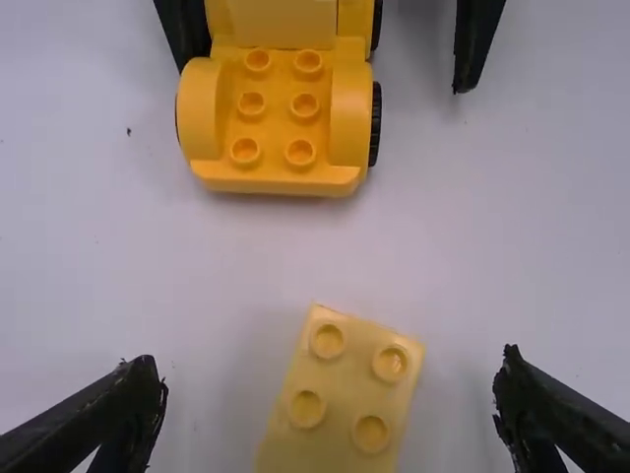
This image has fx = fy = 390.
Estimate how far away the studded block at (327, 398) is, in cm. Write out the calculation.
Real size ≈ 3.2 cm
Edge pixels: (281, 387), (407, 418)
Size in pixels = √((407 - 281)² + (418 - 387)²) = 130 px
Depth = focal length × real size / size in pixels = 390 × 3.2 / 130 = 9.6 cm
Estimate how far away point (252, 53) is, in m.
0.121
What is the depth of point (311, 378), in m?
0.096
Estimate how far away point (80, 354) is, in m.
0.118
